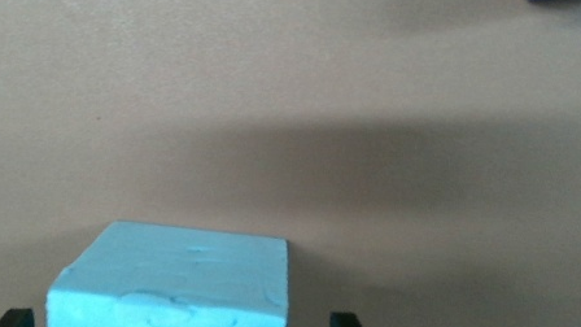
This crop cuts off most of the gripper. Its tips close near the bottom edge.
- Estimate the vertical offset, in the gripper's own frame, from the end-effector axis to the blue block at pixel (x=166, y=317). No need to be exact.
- Up 18mm
